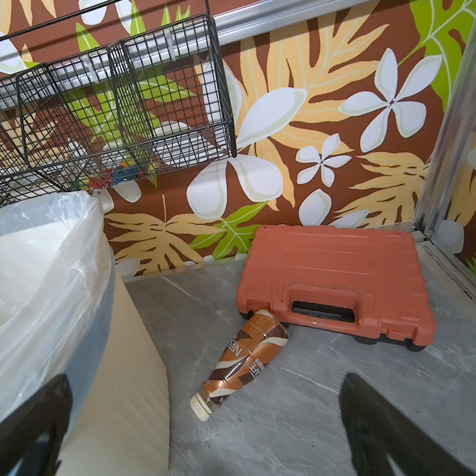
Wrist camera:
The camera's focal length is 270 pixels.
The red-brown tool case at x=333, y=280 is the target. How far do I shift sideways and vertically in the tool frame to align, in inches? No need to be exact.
The in-plane displacement from the gripper axis to the red-brown tool case at x=333, y=280 amounts to 8 inches right and 6 inches down.
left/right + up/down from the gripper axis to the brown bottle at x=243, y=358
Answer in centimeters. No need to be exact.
The sideways and vertical offset from the gripper's axis to the brown bottle at x=243, y=358 is 6 centimeters right and 22 centimeters down.
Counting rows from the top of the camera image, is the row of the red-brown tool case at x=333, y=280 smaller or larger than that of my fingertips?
The row number is smaller for the red-brown tool case at x=333, y=280.
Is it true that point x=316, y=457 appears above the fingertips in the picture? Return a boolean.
False.
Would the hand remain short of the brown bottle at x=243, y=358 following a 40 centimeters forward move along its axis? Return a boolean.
false
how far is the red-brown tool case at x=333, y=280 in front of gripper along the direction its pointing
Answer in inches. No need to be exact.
Around 11 inches forward.
